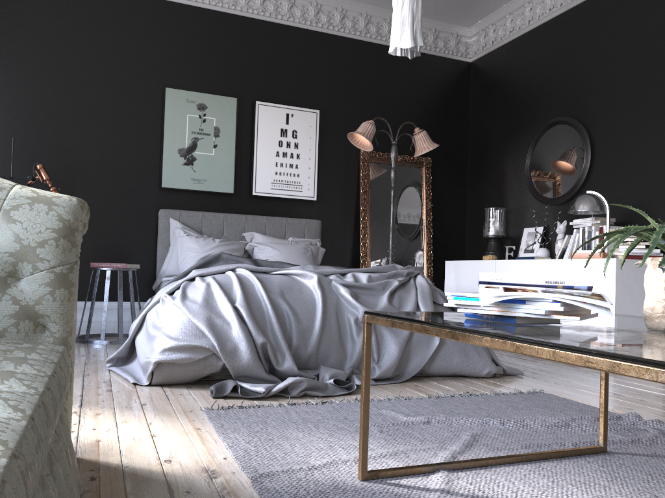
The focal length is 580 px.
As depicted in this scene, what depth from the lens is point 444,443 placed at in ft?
7.71

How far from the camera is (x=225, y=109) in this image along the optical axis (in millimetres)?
6269

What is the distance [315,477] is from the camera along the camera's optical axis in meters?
1.92

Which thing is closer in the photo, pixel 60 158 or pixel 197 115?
pixel 60 158

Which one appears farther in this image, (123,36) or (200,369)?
(123,36)

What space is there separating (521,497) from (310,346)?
194 cm

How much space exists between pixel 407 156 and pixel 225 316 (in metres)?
4.34

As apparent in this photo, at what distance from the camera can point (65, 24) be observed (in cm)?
572

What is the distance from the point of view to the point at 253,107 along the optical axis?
6438mm

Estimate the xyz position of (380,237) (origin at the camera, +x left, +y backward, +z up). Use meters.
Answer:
(-0.58, -6.90, 0.28)

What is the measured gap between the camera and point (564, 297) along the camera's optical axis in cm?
145

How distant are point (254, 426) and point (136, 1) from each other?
515 cm

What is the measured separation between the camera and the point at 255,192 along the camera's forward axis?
6.39 meters

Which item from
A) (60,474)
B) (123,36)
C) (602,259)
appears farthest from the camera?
(123,36)

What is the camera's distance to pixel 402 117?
7.16 m

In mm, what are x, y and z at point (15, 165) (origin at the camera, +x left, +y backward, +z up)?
(3047, -5542, 920)

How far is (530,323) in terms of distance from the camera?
1.56 meters

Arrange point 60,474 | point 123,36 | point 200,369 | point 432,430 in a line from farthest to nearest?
point 123,36
point 200,369
point 432,430
point 60,474

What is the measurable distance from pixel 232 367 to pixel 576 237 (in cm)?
360

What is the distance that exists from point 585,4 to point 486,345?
5694mm

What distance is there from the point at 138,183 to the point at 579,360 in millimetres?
5576

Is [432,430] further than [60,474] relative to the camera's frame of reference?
Yes

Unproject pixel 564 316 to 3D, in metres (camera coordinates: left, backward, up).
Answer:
(-0.58, -1.44, -0.14)
